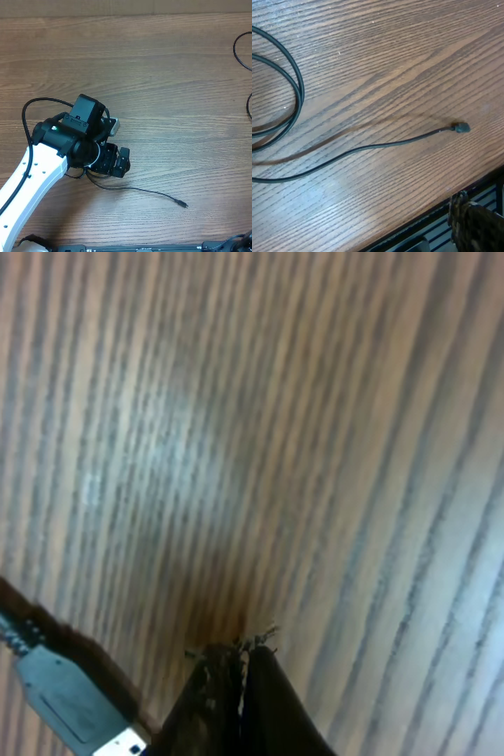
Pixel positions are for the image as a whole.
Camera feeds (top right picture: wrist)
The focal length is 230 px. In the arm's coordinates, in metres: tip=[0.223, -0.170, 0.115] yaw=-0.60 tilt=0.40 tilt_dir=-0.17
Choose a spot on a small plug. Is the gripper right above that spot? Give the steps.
Small plug: pixel (462, 127)
Going straight down, the gripper lands at: (295, 126)
Error right in the image ≈ 0.202 m
Error up in the image ≈ -0.021 m
Image right, in the arm's axes = (cos(yaw), sin(yaw)) = (cos(-0.60), sin(-0.60)) = (0.825, -0.565)
Image up, in the arm's axes = (-sin(yaw), cos(yaw)) = (0.565, 0.825)
Move = error right · image right + error up · image up = 0.202 · (0.825, -0.565) + (-0.021) · (0.565, 0.825) = (0.155, -0.131) m
Goal = tip + move = (0.223, -0.170) + (0.155, -0.131) = (0.378, -0.301) m
Distance to move = √(0.155² + (-0.131)²) = 0.203 m
Lined up (within 0.02 m)? 0.203 ≥ 0.02, so no
